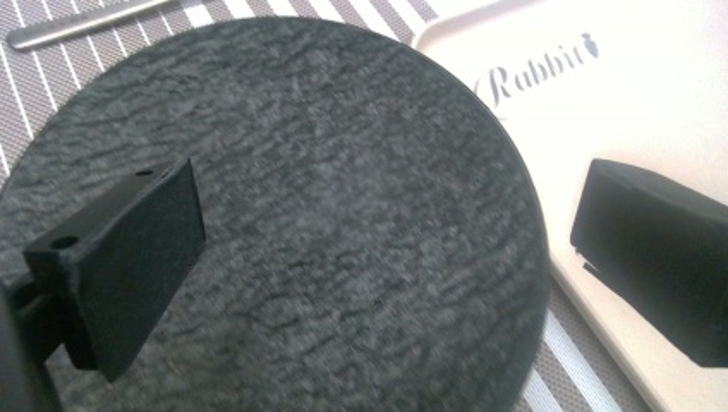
* **the beige tray at (653, 95) or the dark grey round plate at (344, 213) in front:** the dark grey round plate
* **point (218, 388) range from camera:** 5.1 inches
* **the metal fork at (78, 26) depth (from camera):** 7.6 inches
* **camera depth of point (260, 366):** 5.3 inches
* **point (634, 330) depth estimate:** 6.5 inches
* **lens-to-point (639, 145) distance:** 8.1 inches
* **point-to-point distance the metal fork at (78, 26)–point (634, 330):** 12.2 inches
* **depth difference (point (313, 35) farther than point (139, 363)):** 2.1 inches
